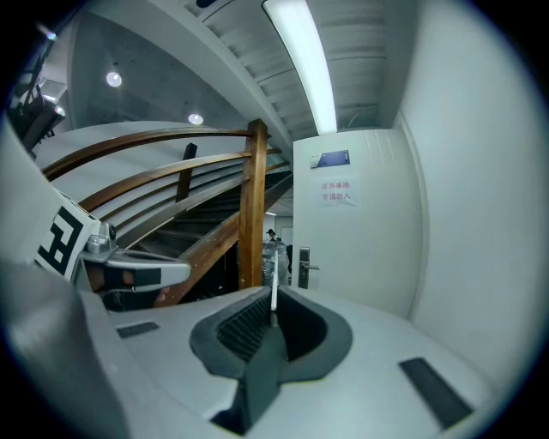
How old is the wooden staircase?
The photo can't show how old the staircase is.
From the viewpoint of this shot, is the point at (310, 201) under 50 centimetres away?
No.
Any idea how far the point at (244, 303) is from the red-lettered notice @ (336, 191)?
88.5 centimetres.
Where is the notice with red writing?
The notice with red writing is on the white door, below a blue sign.
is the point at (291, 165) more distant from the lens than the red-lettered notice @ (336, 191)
Yes.
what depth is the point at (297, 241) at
91.5 centimetres.
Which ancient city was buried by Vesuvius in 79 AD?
Pompeii
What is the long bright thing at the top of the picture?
A ceiling light
